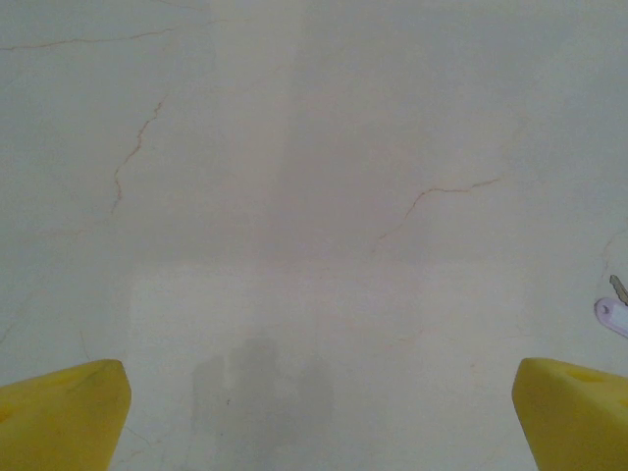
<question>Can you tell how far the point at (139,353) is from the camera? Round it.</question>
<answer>In camera coordinates, the point at (139,353) has a depth of 9 inches.</answer>
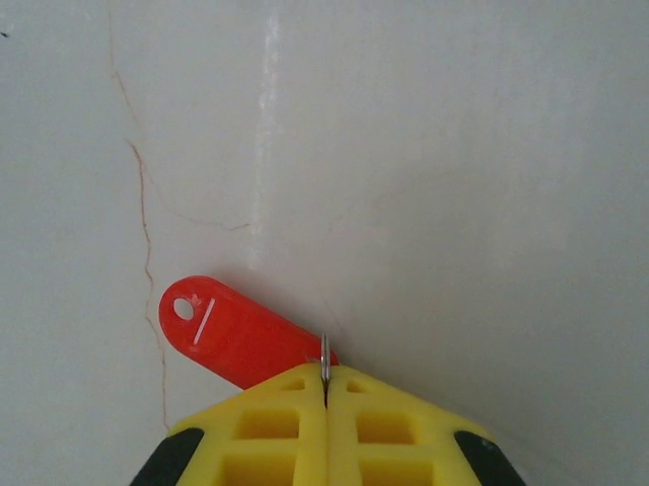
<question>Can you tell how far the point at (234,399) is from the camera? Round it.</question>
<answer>In camera coordinates, the point at (234,399) has a depth of 3 inches.</answer>
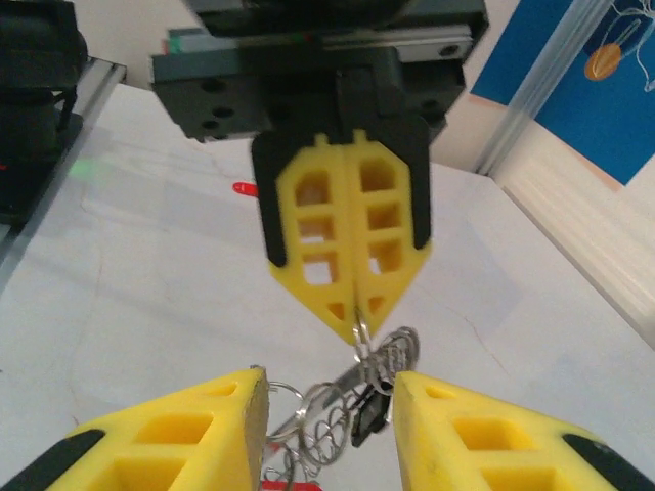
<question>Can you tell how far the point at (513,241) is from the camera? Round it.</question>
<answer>In camera coordinates, the point at (513,241) has a depth of 25 inches.</answer>
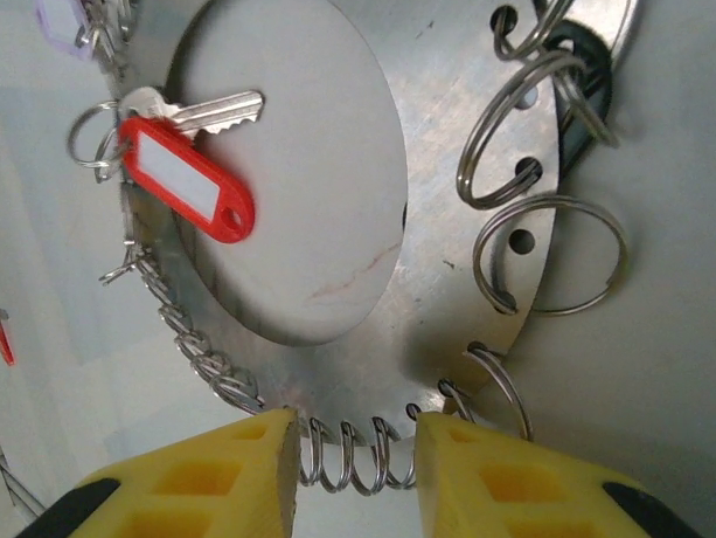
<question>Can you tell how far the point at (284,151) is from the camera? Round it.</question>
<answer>In camera coordinates, the point at (284,151) has a depth of 4 inches.</answer>
